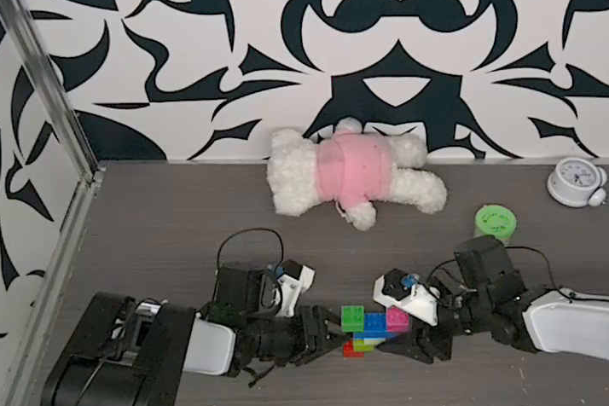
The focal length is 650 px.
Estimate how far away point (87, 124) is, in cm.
120.2
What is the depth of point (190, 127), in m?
1.211
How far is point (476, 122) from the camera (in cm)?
121.8
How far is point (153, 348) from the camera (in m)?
0.554
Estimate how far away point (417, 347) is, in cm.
85.3
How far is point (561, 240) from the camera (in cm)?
114.2
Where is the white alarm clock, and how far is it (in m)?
(576, 181), 1.160 m
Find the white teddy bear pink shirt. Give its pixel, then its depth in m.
(353, 167), 1.095 m
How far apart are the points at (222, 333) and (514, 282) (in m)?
0.359
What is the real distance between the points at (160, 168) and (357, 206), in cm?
41.6
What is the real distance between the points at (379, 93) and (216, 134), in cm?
32.1
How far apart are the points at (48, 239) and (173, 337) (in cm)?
72.4
